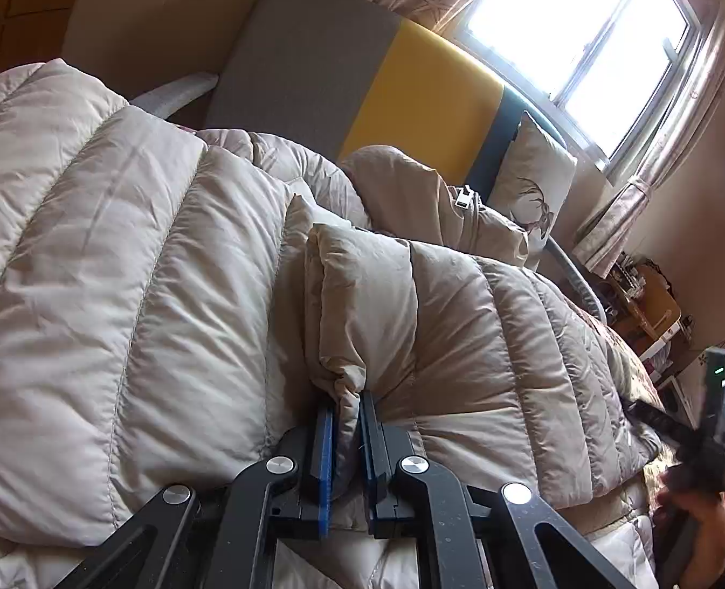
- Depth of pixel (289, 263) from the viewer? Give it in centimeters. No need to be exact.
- Depth: 13 centimeters.
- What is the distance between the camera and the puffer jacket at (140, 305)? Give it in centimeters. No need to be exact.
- Depth: 9 centimeters.
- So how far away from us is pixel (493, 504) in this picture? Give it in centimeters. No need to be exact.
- About 6 centimeters from the camera.
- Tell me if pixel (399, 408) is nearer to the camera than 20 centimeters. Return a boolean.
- true
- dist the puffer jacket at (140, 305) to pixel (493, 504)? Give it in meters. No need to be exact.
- Straight line: 0.11 meters.
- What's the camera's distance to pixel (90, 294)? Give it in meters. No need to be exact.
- Depth: 0.07 meters.
